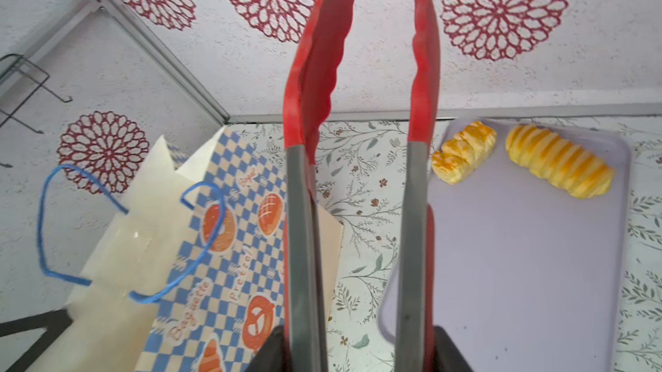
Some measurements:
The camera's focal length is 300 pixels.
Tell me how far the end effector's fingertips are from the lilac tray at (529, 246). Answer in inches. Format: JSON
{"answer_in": 15.9}

